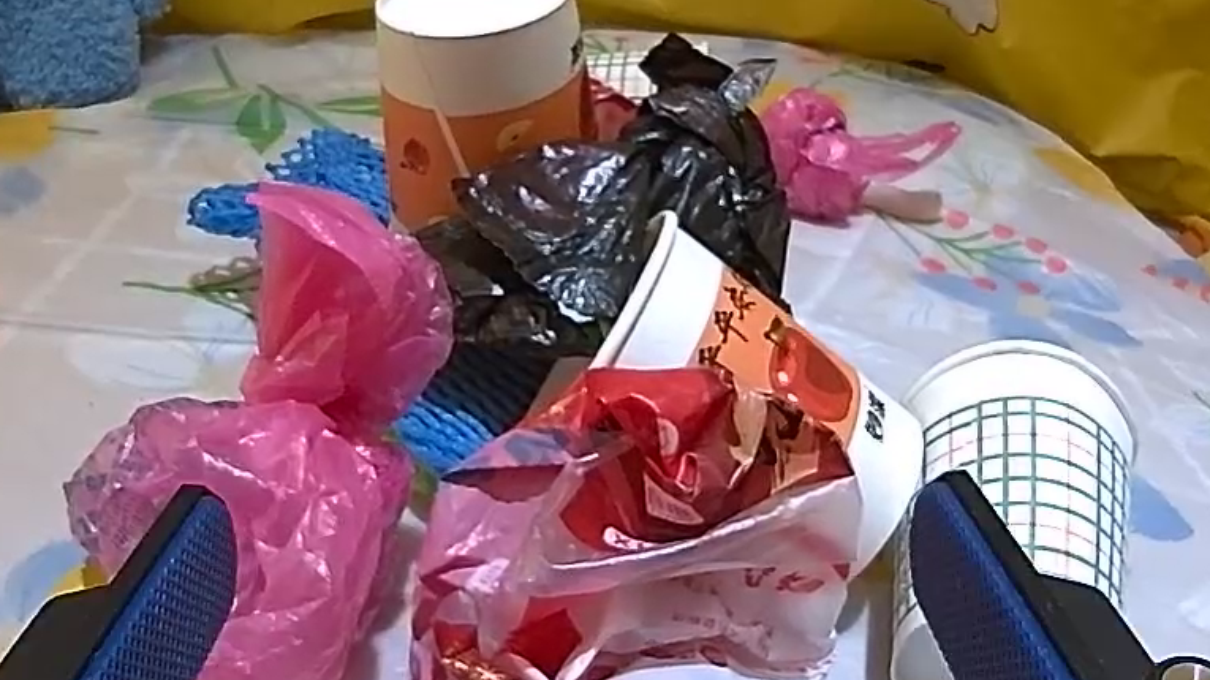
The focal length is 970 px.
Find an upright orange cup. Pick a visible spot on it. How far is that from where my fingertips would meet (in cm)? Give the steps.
Where the fingertips would meet: pixel (571, 495), depth: about 13.1 cm
Upright orange cup: pixel (481, 89), depth: about 23.9 cm
Ahead = object depth - fingertip depth = 23.9 - 13.1 = 10.8 cm
Right of the fingertips: about -2.3 cm
Down from the fingertips: about -7.4 cm
Straight-line distance = sqrt(ahead^2 + right^2 + down^2) = sqrt(10.8^2 + (-2.3)^2 + (-7.4)^2) = 13.3 cm
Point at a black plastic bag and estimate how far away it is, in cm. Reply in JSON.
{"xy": [635, 201], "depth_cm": 24.3}
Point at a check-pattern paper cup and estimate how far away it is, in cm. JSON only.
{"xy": [1019, 484], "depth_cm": 19.0}
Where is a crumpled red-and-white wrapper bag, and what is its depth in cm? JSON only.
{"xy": [635, 627], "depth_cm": 15.8}
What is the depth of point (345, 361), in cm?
18.3
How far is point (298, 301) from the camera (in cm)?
18.0
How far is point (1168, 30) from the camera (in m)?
0.636
